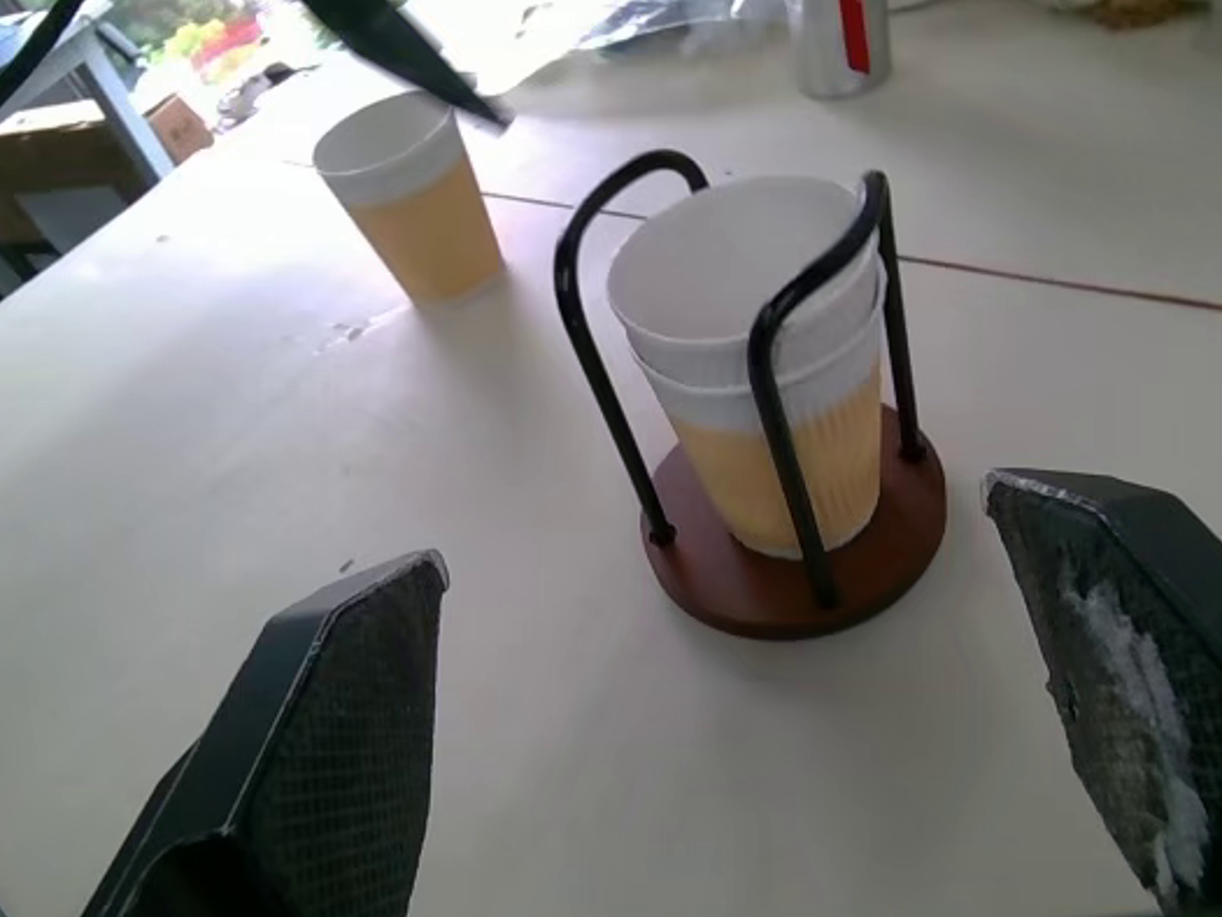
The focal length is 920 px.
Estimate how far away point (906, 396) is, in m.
0.280
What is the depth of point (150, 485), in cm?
42.8
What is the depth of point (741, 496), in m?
0.268
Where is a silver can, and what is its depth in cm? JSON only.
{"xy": [836, 8], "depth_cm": 45.4}
